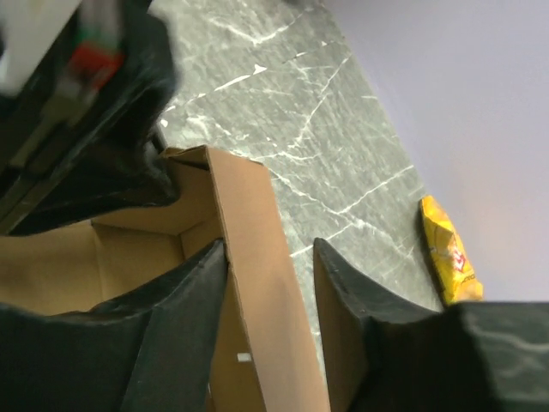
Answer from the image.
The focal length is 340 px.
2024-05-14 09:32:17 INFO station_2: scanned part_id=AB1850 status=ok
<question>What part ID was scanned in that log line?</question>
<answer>The scanned part ID is AB1850.</answer>
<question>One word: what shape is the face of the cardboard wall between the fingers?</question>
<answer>Rectangular</answer>
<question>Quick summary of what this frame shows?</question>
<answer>A wrist-camera view of dark gripper fingers at the edge of an open brown cardboard box on a grey marble-patterned surface, with a yellow packet off to the right and another dark device at the upper left.</answer>
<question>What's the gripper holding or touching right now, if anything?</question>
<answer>It looks to have the wall of the cardboard box between its fingers, though I can't tell if they're actually touching it.</answer>
